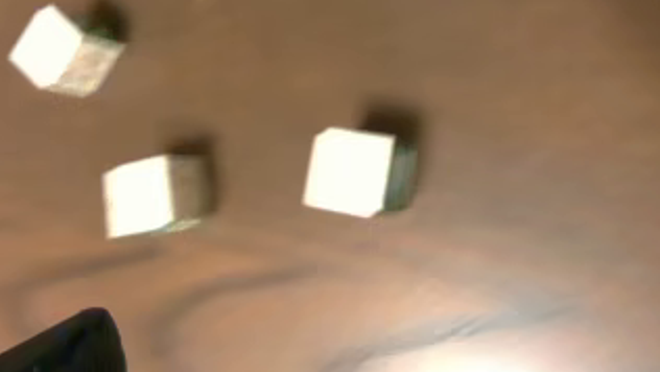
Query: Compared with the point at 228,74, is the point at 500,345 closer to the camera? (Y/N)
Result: Y.
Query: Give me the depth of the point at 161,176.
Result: 317mm.
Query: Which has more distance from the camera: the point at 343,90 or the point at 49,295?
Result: The point at 49,295.
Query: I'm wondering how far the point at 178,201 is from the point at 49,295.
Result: 111mm.
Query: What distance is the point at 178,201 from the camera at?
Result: 321mm.
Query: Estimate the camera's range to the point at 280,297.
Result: 320mm.
